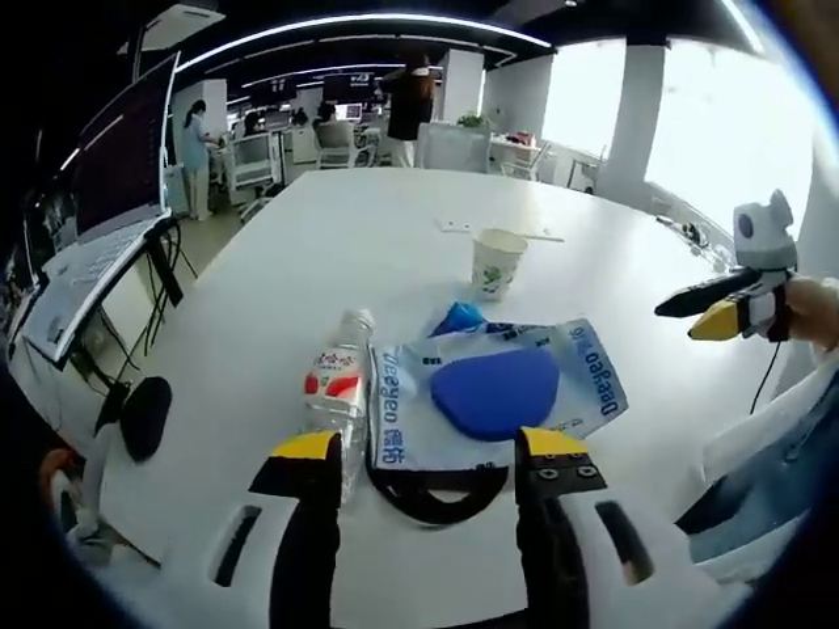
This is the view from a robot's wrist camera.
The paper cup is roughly 0.06 meters across.
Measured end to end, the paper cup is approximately 0.10 meters.
